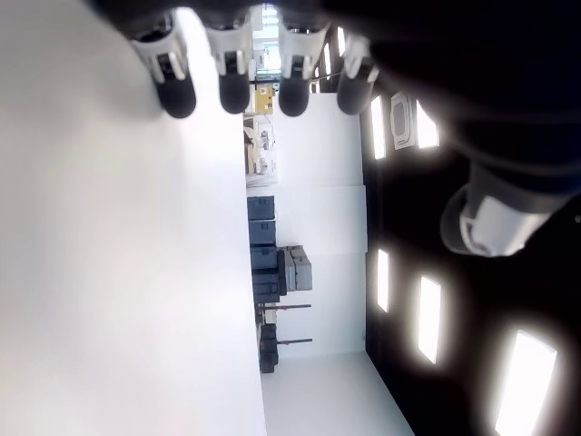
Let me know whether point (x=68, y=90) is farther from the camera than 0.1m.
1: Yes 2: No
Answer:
2
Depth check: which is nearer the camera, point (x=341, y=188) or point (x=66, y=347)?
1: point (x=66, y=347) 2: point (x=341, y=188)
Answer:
1
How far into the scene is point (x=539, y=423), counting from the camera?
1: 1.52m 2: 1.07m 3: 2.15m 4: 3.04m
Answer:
1
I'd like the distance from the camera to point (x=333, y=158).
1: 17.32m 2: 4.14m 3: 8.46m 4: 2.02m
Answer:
2
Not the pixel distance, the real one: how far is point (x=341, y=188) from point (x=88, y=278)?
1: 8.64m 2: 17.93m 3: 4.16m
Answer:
3
